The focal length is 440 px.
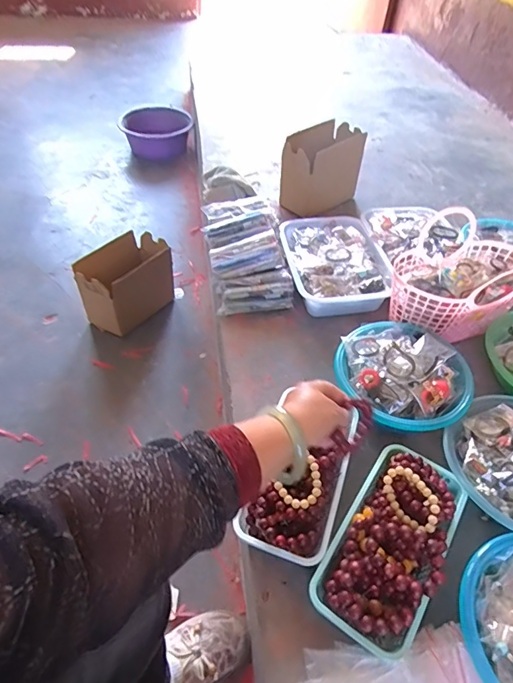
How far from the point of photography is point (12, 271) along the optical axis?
1245mm

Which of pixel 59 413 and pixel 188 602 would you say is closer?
pixel 188 602

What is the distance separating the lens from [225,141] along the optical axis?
140.3 centimetres

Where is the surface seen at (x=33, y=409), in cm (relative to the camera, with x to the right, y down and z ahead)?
(-49.5, 15.0, 98.7)

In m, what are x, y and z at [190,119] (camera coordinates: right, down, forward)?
(-0.246, -0.823, 1.648)

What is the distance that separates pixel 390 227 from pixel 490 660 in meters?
0.816

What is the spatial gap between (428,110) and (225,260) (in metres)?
1.253

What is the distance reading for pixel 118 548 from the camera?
0.282 meters

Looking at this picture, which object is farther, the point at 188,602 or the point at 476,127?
the point at 476,127

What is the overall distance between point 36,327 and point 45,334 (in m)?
0.042

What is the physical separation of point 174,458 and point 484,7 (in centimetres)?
214.6

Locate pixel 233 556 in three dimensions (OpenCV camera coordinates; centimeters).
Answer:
(-4.0, 38.2, 78.8)

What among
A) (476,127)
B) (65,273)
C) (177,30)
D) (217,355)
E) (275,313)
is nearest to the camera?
(275,313)

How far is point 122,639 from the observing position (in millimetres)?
336

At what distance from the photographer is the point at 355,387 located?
73.7 cm

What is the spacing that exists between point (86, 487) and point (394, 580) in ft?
1.310

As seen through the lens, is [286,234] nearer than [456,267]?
No

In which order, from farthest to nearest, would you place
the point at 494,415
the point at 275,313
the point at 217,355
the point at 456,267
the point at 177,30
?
the point at 177,30 > the point at 217,355 > the point at 275,313 > the point at 456,267 > the point at 494,415

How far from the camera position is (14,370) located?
1038 millimetres

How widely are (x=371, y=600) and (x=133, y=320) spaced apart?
80.4cm

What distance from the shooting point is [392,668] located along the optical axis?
0.510 m

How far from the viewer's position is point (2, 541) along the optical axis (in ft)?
0.766

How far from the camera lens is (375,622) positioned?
1.680ft
